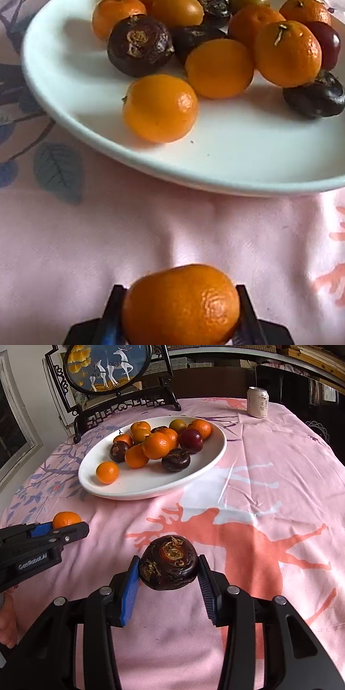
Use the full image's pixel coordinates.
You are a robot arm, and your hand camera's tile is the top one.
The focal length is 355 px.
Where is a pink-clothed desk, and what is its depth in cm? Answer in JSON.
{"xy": [5, 299], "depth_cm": 13.3}
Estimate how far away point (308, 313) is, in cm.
14.6
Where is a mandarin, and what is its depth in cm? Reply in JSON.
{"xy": [181, 314], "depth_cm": 9.3}
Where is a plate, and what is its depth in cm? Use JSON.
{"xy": [235, 167], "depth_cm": 18.0}
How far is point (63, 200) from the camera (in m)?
0.163
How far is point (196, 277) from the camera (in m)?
0.102
